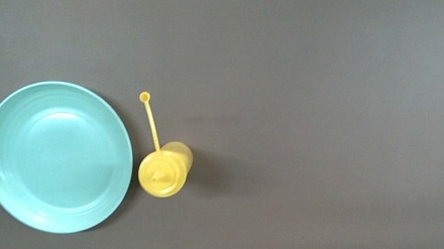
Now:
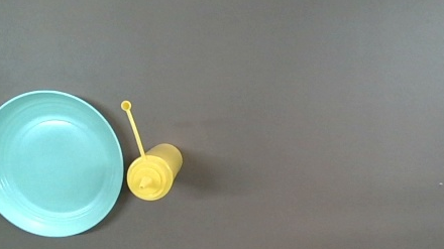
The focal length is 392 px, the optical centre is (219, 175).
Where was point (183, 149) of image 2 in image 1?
[194, 148]
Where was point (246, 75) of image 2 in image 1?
[263, 74]
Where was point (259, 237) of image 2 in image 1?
[269, 240]
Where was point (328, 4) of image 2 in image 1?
[349, 5]
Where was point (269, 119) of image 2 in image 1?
[284, 120]
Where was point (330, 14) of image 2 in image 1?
[351, 15]
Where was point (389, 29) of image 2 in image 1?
[409, 33]
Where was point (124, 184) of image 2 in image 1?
[133, 180]
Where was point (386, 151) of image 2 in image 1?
[402, 158]
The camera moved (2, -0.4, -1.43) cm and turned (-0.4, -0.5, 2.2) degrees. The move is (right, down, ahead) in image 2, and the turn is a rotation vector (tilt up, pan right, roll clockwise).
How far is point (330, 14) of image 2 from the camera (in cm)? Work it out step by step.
In image 1: (351, 15)
Lens distortion: small
Without the rotation = (351, 15) rotated by (0.4, 0.5, -2.2) degrees = (349, 6)
Disparity in x = 349 − 330 = 19 px
Pixels from centre = 349 − 219 = 130 px
Depth = (focal length × move right − pixels from centre × move ahead) / disparity = (392 × 2 − 130 × (-1.43)) / 19 = (784 − (-185.9)) / 19 = 969.9 / 19 = 51.0 cm
